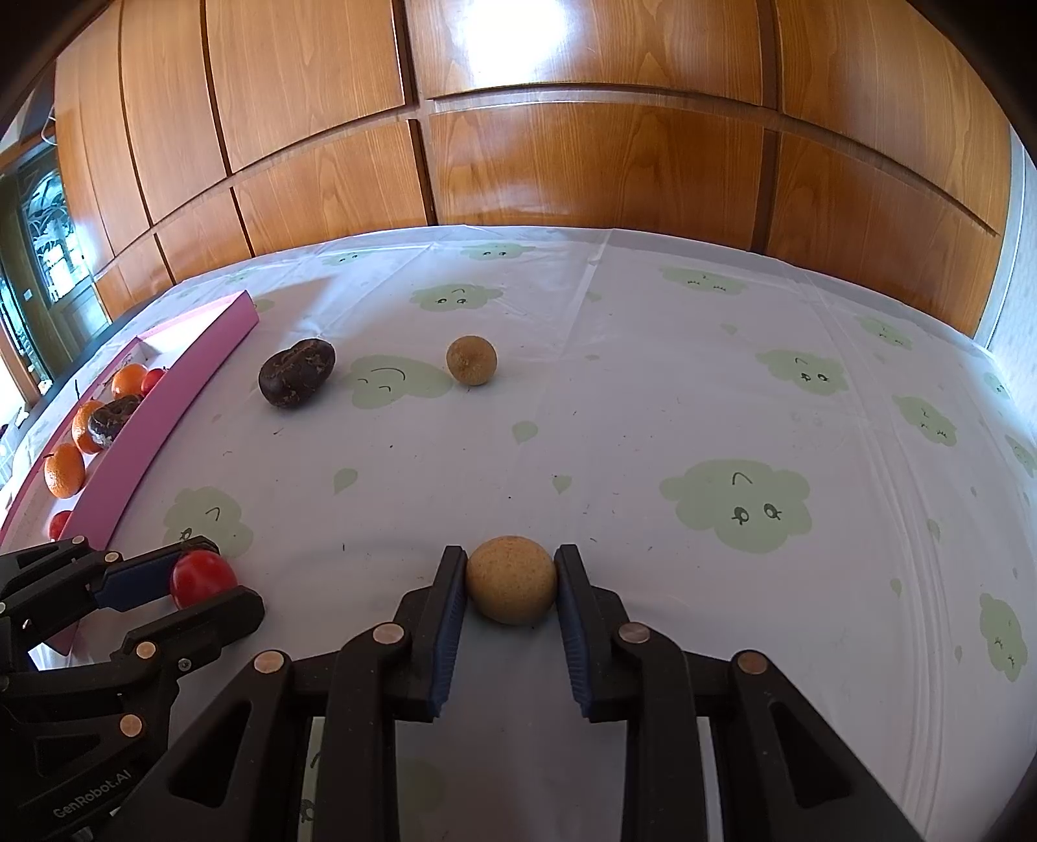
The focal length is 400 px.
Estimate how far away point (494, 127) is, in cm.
32.3
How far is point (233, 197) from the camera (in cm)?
44.8
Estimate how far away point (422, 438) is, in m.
0.167
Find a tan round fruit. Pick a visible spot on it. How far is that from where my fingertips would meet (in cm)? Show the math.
Where the fingertips would meet: pixel (513, 561), depth ~ 12.9 cm
Tan round fruit: pixel (509, 577), depth ~ 10.2 cm
Ahead = object depth - fingertip depth = 10.2 - 12.9 = -2.7 cm
Right of the fingertips ~ -0.1 cm
Down from the fingertips ~ -0.3 cm
Straight-line distance = sqrt(ahead**2 + right**2 + down**2) = sqrt((-2.7)**2 + (-0.1)**2 + (-0.3)**2) = 2.7 cm
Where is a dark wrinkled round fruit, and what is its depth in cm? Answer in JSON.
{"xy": [293, 375], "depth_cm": 17.6}
